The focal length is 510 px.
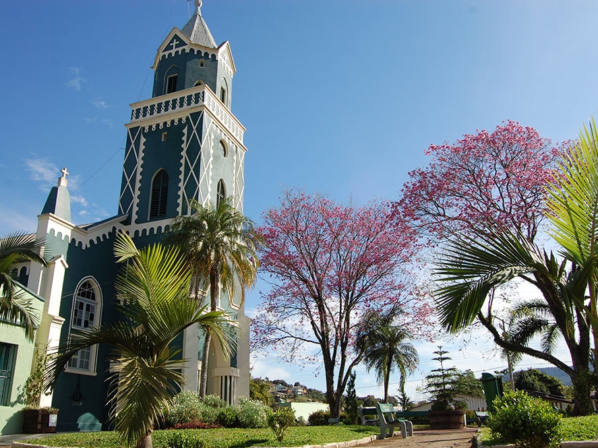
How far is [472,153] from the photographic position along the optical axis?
1768cm

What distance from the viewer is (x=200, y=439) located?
29.4 ft

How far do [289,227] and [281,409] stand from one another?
1142 cm

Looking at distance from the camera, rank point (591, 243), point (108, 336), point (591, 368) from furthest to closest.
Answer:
point (591, 368) > point (108, 336) > point (591, 243)

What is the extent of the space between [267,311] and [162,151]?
9.25 m

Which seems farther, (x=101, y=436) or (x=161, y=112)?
(x=161, y=112)

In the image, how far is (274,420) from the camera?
36.2 ft

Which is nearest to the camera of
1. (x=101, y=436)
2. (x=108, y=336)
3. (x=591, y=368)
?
(x=108, y=336)

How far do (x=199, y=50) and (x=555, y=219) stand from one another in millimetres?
23746

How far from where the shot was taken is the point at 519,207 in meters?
16.8

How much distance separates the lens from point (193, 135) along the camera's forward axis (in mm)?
23928

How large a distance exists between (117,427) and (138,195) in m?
18.6

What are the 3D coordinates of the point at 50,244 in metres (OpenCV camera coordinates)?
(-9.21, 0.77, 18.99)

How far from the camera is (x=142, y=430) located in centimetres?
623

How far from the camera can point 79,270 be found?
65.9 feet

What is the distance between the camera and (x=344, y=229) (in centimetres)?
2176

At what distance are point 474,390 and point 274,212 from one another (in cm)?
2035

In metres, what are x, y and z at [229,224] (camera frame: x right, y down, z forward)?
(-2.65, 0.00, 19.45)

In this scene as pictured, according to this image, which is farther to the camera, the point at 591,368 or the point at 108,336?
the point at 591,368

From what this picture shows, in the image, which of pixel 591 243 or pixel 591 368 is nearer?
pixel 591 243

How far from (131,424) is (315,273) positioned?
1556 cm

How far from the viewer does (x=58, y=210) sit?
20182 millimetres

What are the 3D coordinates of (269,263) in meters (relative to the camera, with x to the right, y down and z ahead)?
(-1.28, 1.71, 21.86)
